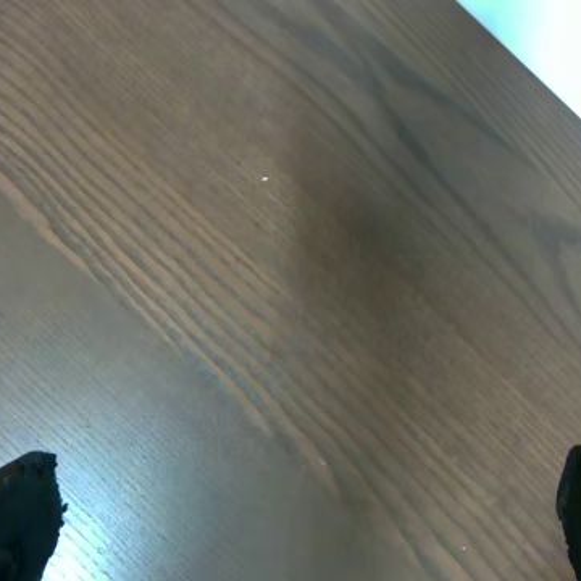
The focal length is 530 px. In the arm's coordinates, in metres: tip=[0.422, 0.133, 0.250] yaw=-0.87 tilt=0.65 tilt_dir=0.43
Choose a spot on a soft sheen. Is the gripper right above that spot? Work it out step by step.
Soft sheen: at (126, 486)
Where the gripper would land: (217, 404)
Gap right in the image ≈ -0.055 m
Gap up in the image ≈ -0.051 m
Image right, in the arm's axes = (cos(yaw), sin(yaw)) = (cos(-0.87), sin(-0.87)) = (0.645, -0.764)
Image up, in the arm's axes = (-sin(yaw), cos(yaw)) = (0.764, 0.645)
Move = gap right × image right + gap up × image up = -0.055 × (0.645, -0.764) + (-0.051) × (0.764, 0.645) = (-0.074, 0.009) m
New position = tip + move = (0.422, 0.133) + (-0.074, 0.009) = (0.348, 0.142) m
Distance to move = √((-0.074)² + 0.009²) = 0.075 m
Lined up (within 0.02 m)? 0.075 ≥ 0.02, so no
